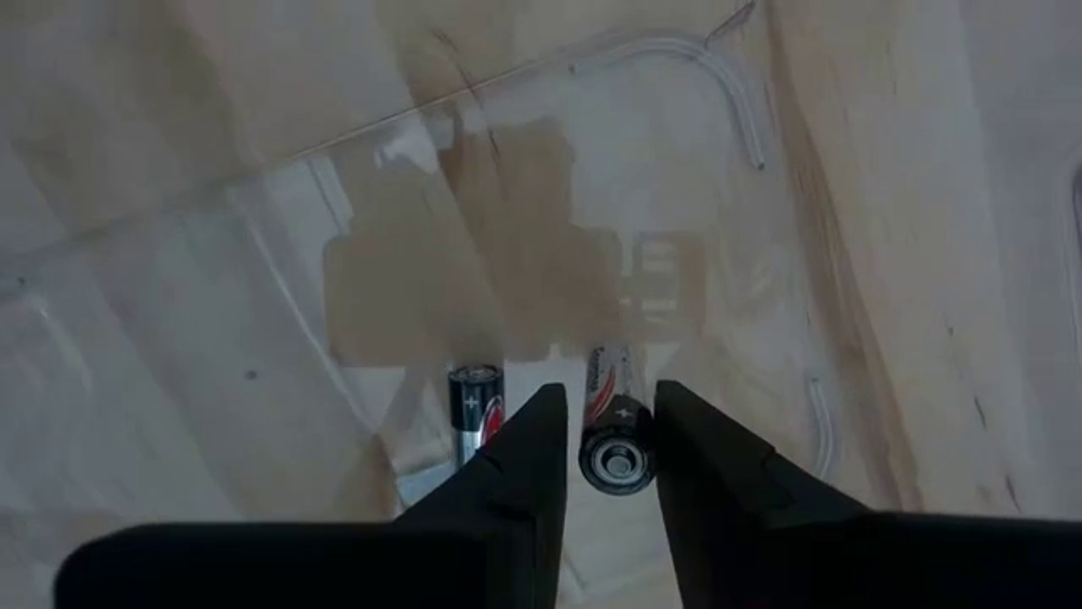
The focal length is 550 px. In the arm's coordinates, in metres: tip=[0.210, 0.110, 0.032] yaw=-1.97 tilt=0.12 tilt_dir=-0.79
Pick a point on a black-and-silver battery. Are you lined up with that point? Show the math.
Black-and-silver battery: pixel (475, 381)
Going straight down, the gripper lands at: (600, 400)
Offset right in the image ~ -0.027 m
Offset up in the image ~ -0.009 m, ignoring height (the point only appears above the landing spot because of the viewpoint)
Image right, in the arm's axes = (cos(yaw), sin(yaw)) = (cos(-1.97), sin(-1.97)) = (-0.389, -0.921)
Image up, in the arm's axes = (-sin(yaw), cos(yaw)) = (0.921, -0.389)
Move = offset right * image right + offset up * image up = -0.027 * (-0.389, -0.921) + (-0.009) * (0.921, -0.389) = (0.002, 0.028) m
Target = tip + move = (0.210, 0.110) + (0.002, 0.028) = (0.212, 0.138) m
Length of the move = sqrt(0.002**2 + 0.028**2) = 0.028 m
Lined up (within 0.02 m)? 0.028 >= 0.02, so no
